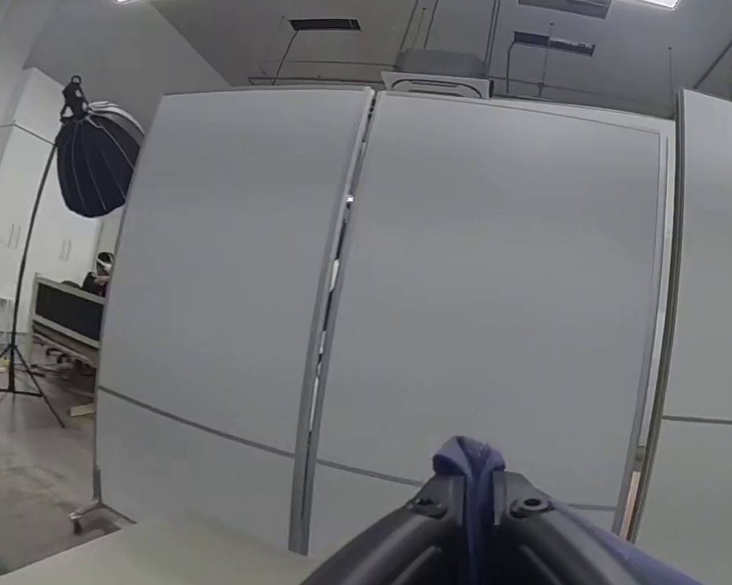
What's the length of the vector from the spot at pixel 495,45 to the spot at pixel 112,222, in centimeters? Approximately 678.3 cm
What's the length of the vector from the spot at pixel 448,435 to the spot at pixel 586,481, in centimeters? Approximately 43.8 cm
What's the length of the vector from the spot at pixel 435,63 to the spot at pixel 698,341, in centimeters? Approximately 385.9 cm
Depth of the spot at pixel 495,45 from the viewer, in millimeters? Approximately 6201 mm
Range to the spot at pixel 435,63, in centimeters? Approximately 403.3 cm
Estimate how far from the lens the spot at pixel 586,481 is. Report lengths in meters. Approximately 1.123 m
